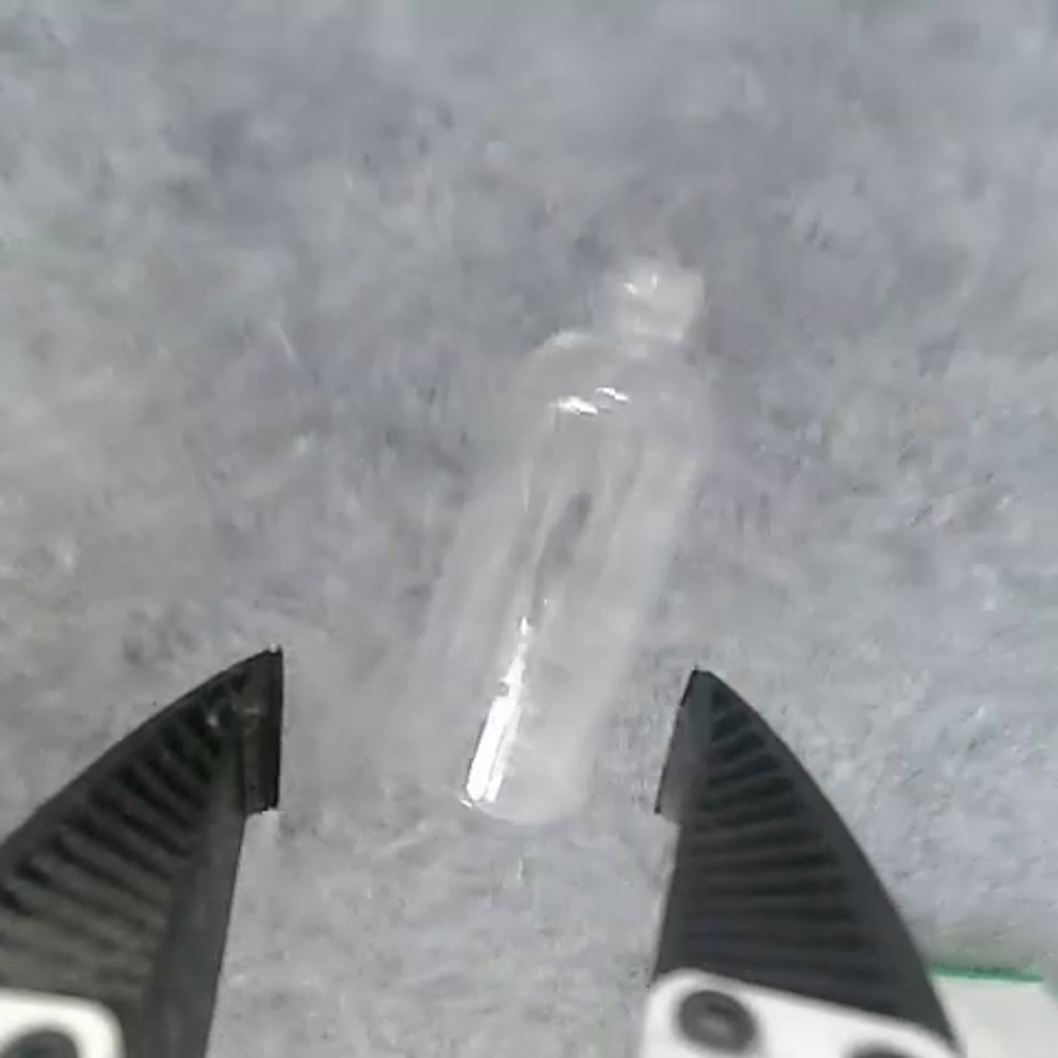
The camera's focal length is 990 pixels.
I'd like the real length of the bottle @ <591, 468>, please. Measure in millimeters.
133 millimetres.
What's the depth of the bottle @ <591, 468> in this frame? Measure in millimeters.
225 millimetres.
